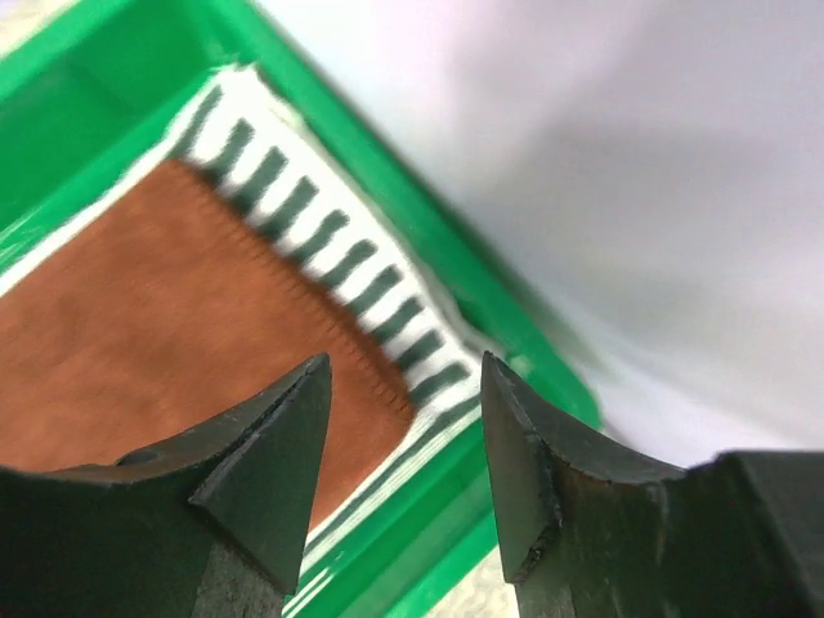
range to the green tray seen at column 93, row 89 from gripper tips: 16.7 cm
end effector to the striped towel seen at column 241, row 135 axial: 9.0 cm
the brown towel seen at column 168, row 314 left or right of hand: Left
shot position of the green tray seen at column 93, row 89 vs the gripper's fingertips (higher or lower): Higher
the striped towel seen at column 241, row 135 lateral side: Left
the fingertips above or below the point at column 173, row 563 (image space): Above
